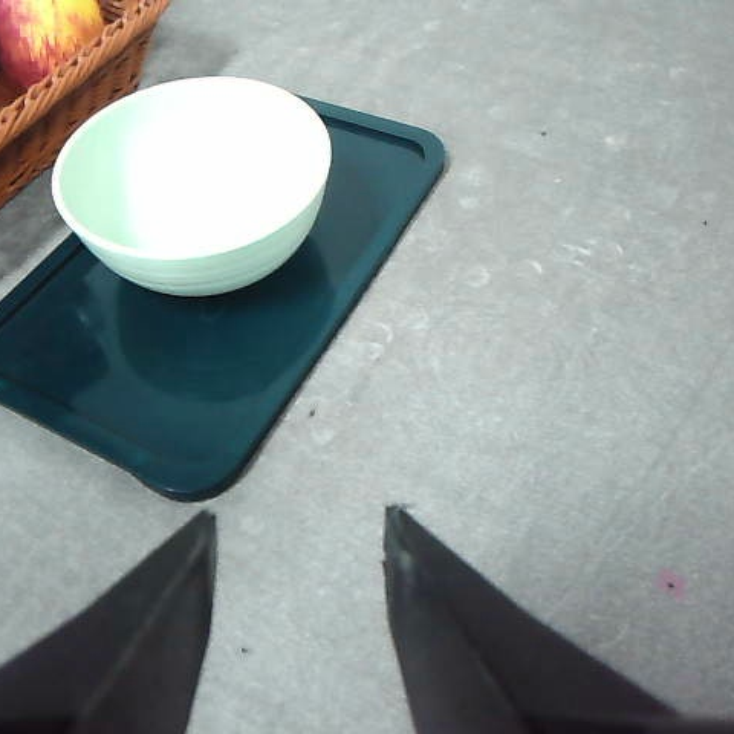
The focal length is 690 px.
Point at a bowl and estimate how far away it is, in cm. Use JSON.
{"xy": [190, 184], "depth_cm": 38.5}
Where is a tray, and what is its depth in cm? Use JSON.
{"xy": [170, 386], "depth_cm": 32.9}
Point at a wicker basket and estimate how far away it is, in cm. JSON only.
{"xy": [3, 133], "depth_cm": 36.4}
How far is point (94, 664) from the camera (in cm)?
7.6
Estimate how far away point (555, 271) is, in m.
0.361
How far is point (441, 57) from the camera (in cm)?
48.1
